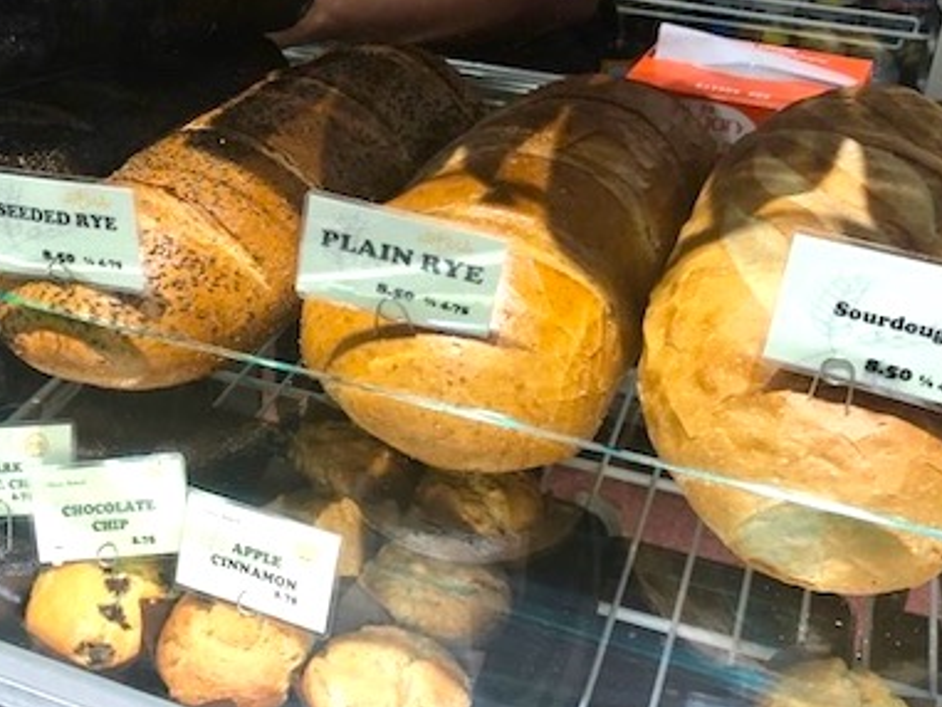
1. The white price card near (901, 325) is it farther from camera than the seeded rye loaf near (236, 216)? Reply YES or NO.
NO
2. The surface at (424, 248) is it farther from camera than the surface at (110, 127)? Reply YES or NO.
NO
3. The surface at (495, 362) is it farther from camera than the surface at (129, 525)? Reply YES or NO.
NO
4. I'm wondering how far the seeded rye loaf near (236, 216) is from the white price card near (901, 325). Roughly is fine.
approximately 12 inches
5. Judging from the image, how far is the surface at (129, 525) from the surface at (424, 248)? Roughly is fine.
approximately 9 inches
